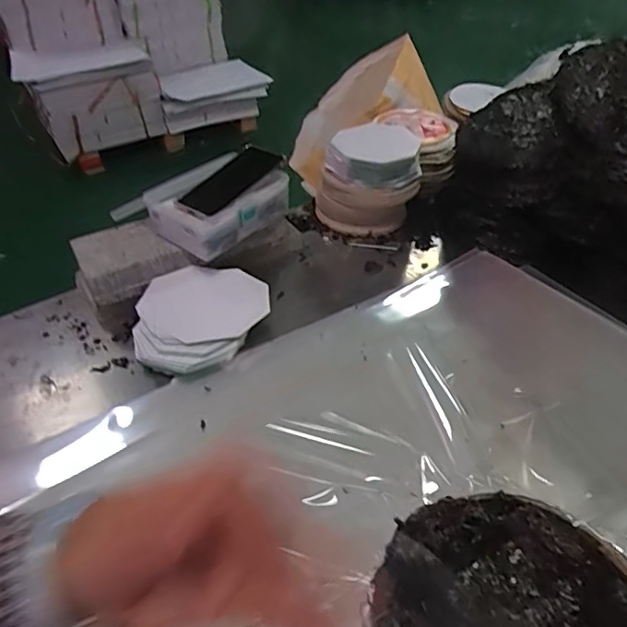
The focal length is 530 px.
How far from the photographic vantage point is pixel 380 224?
87.2 centimetres

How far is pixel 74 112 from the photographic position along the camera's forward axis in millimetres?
2185

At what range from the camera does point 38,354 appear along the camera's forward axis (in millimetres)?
706

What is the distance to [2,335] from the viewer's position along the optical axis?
74.3cm

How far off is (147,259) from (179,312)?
3.71 inches

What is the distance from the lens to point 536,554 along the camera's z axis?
0.415 meters

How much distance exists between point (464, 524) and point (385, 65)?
124.9 centimetres

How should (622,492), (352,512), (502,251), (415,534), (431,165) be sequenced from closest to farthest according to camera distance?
(415,534), (352,512), (622,492), (502,251), (431,165)

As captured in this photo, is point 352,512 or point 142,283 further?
point 142,283

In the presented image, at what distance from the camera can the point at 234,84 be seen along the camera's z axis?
2.321 meters

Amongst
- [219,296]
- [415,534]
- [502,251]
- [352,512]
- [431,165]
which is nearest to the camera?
[415,534]

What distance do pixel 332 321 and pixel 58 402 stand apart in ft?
1.172

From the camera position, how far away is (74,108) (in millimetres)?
2173

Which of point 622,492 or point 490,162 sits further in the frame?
point 490,162

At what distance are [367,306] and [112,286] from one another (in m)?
0.347

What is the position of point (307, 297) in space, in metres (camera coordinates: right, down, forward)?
(-0.009, -0.023, 0.764)

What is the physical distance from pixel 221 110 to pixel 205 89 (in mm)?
133

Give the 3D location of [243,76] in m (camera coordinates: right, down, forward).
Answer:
(-0.303, -1.031, 2.338)

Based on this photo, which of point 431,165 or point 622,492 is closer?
point 622,492

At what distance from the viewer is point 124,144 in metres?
2.375

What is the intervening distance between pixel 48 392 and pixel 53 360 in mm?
55

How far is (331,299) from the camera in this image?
30.09 inches

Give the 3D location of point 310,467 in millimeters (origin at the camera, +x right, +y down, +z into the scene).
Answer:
(-3, 126, 437)
